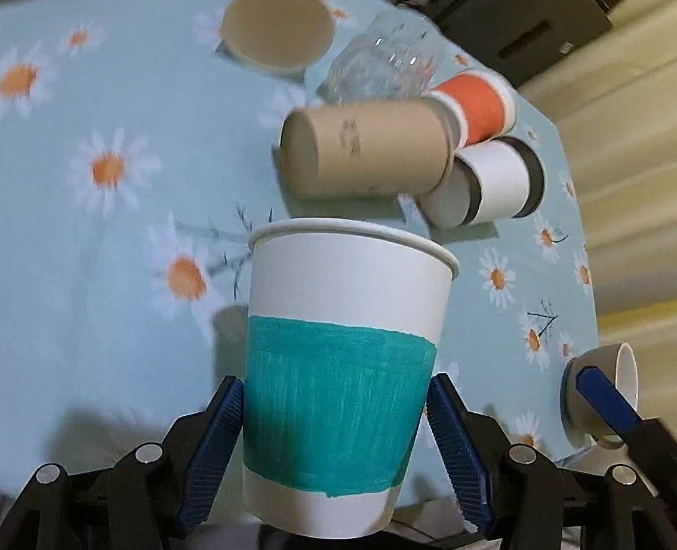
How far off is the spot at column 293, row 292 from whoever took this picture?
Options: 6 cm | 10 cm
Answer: 10 cm
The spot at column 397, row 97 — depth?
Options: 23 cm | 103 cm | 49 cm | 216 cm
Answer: 23 cm
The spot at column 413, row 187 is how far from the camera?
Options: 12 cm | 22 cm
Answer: 22 cm
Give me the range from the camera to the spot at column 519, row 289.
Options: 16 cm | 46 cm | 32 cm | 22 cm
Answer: 32 cm
